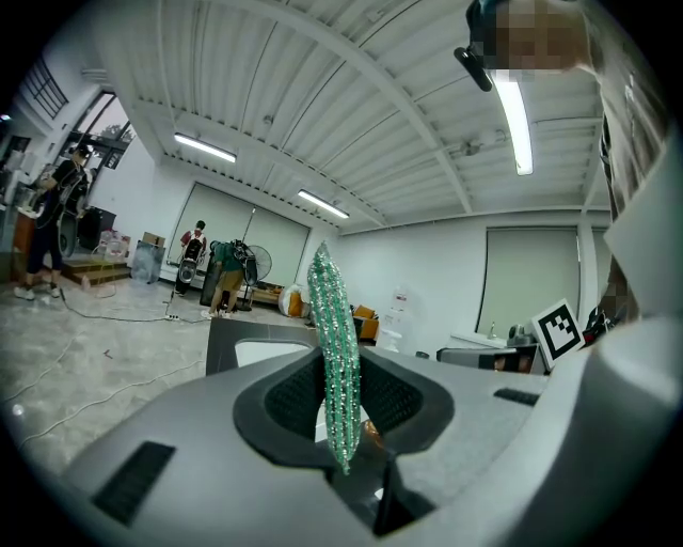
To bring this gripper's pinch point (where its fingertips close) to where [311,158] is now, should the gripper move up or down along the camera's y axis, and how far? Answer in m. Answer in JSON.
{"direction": "up", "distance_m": 1.920}

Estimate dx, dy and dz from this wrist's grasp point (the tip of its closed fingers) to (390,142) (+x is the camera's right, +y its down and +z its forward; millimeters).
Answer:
(660, -1715, 1593)

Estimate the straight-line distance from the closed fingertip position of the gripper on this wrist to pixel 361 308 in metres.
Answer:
3.61

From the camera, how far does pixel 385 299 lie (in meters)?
3.33

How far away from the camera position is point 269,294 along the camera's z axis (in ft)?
12.36

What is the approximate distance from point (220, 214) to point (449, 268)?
5.12 meters

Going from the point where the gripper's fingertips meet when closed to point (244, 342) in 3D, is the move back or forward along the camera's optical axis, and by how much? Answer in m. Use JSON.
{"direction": "forward", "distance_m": 0.394}

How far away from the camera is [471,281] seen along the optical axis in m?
2.19

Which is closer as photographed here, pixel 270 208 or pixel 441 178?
pixel 441 178

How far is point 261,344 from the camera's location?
545 mm

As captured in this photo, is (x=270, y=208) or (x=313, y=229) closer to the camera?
(x=270, y=208)

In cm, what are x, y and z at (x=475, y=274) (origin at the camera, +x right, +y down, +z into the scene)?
(224.0, 5.1, 216.4)

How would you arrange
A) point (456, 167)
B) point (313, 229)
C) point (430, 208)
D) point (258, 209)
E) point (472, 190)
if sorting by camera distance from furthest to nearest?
1. point (313, 229)
2. point (258, 209)
3. point (430, 208)
4. point (472, 190)
5. point (456, 167)

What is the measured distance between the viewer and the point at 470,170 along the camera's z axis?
165.7 cm

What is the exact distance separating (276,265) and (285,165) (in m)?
2.68

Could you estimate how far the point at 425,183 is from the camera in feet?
7.40

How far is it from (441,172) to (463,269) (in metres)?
1.61

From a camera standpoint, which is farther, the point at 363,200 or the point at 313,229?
the point at 313,229

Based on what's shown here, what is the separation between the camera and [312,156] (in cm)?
227.5

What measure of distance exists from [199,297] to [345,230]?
4.23m

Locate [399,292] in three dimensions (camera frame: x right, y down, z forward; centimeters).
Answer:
(113.1, 39.3, 284.7)

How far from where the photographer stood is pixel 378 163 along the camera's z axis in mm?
2152

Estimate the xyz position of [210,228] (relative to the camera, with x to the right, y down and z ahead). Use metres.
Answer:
(-3.077, -1.035, 3.220)

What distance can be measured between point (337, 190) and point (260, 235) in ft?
7.81

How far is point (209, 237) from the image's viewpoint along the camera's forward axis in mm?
3227

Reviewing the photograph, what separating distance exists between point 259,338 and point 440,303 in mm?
2829

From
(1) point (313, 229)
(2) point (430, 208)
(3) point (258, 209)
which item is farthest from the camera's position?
(1) point (313, 229)
